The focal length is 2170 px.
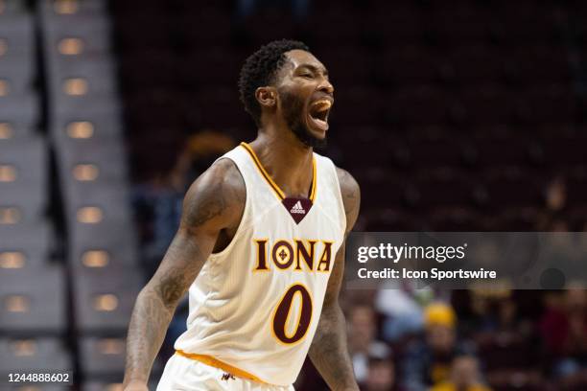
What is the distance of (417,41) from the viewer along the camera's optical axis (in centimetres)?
2070

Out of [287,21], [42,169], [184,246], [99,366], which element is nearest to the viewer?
[184,246]

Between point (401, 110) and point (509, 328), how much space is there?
386 cm

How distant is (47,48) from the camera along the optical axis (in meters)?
18.0

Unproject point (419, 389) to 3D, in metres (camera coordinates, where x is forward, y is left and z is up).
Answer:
(13.41, -0.78, -1.20)

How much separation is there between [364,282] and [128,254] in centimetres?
315

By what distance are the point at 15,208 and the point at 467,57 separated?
6.04 m

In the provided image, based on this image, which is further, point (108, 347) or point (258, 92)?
point (108, 347)

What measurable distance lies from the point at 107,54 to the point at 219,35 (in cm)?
120

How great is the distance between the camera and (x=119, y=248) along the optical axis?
15.2 m

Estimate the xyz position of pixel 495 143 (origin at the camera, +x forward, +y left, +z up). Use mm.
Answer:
(18484, -1720, 445)

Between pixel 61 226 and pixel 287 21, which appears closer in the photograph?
pixel 61 226

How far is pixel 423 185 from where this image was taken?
1741cm

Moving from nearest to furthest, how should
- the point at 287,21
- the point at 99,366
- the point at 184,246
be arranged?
the point at 184,246 < the point at 99,366 < the point at 287,21

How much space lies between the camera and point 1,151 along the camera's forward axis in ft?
55.1

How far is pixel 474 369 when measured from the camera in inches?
520

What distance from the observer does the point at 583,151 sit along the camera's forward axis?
18.6 metres

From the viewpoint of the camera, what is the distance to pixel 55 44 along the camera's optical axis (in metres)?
19.1

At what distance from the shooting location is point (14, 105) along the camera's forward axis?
57.8ft

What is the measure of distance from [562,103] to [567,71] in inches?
40.4

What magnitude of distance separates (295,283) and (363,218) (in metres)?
8.74

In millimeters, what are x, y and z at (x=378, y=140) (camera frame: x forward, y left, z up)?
(18016, -705, 458)

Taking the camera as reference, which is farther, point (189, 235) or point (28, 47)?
point (28, 47)
